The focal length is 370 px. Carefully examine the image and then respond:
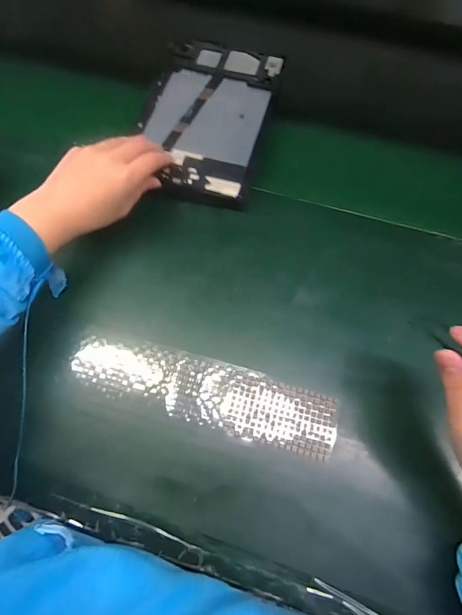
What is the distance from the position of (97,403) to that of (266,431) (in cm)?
16.4

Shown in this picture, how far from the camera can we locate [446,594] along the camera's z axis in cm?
30.6

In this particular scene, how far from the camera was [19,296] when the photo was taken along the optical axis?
1.069 feet

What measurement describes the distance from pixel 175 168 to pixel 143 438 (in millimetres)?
289

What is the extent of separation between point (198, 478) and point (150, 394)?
9.0cm

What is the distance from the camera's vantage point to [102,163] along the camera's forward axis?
0.35 m

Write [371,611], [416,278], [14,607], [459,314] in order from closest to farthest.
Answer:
[14,607] < [371,611] < [459,314] < [416,278]

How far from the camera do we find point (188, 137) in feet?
1.46

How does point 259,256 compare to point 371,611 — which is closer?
point 371,611

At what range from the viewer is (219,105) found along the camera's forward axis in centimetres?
47.0

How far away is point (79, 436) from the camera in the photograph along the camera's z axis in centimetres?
34.2

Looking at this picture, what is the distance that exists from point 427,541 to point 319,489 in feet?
0.33

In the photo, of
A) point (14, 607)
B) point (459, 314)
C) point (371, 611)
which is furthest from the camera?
point (459, 314)

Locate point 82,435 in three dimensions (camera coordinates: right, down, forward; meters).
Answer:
(-0.139, 0.120, 0.343)

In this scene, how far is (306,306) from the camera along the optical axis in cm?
39.9

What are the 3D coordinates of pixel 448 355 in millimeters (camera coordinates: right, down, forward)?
(140, 32, 243)

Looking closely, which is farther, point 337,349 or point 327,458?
point 337,349

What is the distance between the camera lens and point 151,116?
0.46 m

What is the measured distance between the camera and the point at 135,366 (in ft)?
1.20

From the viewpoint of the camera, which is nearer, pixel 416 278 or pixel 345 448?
pixel 345 448

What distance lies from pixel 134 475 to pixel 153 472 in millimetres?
18

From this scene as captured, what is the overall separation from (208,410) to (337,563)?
169mm

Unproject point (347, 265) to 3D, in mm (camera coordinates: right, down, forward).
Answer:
(135, -48, 436)
